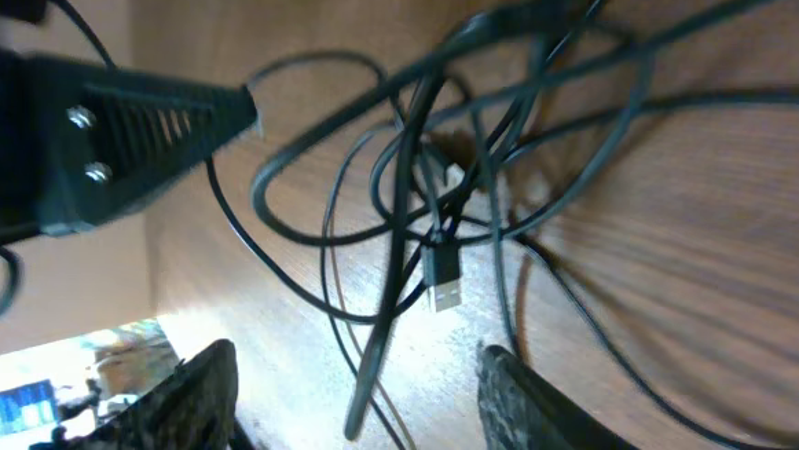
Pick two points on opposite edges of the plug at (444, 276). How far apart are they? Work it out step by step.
Actual size ≈ 1.4 cm
Edges: (425, 278), (459, 275)
Size in the image = sqrt((459 - 425)^2 + (278 - 275)^2) = 34 px
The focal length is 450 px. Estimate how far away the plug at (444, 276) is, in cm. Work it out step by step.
Depth = focal length * actual size / size in the image = 450 * 1.4 / 34 = 18.5 cm
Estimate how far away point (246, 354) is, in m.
0.460
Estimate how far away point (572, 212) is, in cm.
16.2
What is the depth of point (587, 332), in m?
0.162
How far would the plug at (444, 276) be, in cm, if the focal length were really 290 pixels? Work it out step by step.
Depth = focal length * actual size / size in the image = 290 * 1.4 / 34 = 11.9 cm
